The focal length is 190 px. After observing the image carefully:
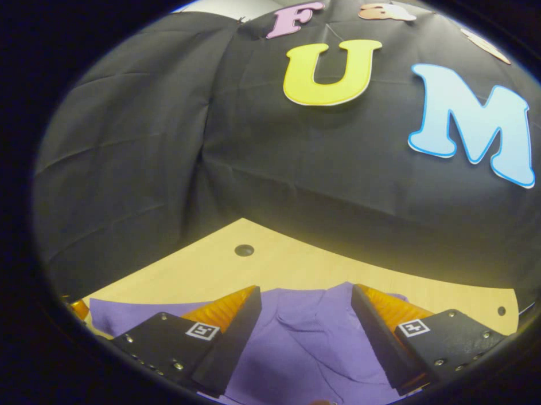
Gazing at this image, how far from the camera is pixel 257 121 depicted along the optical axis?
56.3 centimetres

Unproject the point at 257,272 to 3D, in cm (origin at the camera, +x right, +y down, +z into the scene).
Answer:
(-3.6, 18.9, 41.4)

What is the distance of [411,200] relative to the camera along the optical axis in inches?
12.75

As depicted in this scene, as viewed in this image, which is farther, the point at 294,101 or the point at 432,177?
the point at 294,101

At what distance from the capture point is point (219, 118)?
68.8 centimetres

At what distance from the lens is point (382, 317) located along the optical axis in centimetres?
7.3

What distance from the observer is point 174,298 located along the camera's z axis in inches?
12.02

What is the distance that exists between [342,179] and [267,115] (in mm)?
339

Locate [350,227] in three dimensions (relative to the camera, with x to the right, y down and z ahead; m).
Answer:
(0.208, 0.076, 0.443)

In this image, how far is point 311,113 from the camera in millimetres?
443

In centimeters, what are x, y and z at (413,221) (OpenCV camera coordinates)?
(32.7, 5.1, 33.0)

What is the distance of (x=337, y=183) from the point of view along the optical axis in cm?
44.0

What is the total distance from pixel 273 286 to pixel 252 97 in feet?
2.174

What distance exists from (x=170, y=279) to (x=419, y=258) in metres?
0.621

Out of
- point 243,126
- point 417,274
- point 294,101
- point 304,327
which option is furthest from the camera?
point 243,126

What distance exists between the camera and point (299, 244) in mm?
528

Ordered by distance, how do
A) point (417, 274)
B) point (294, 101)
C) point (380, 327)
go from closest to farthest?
point (380, 327), point (417, 274), point (294, 101)

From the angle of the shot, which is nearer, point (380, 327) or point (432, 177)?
point (380, 327)

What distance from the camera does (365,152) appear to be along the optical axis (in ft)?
1.237

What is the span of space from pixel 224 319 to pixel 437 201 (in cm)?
44.6

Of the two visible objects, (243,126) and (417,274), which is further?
(243,126)

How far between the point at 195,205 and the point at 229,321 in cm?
84.0

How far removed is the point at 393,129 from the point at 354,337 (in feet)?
1.595
